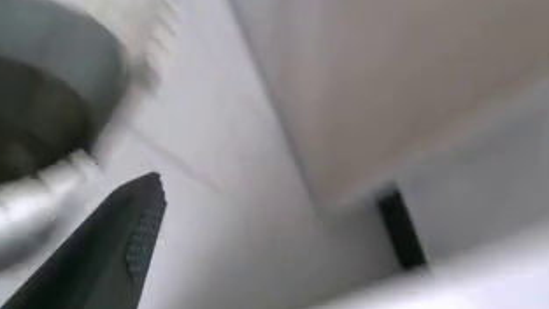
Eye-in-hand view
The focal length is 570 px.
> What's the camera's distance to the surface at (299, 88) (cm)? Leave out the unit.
143.4
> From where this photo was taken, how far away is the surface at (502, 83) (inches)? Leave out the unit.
41.7
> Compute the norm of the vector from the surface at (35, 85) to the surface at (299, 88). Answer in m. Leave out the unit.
0.635
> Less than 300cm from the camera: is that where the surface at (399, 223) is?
Yep
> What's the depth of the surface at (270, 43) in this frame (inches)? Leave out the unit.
58.1
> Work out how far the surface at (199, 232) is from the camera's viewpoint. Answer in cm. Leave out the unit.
119.8
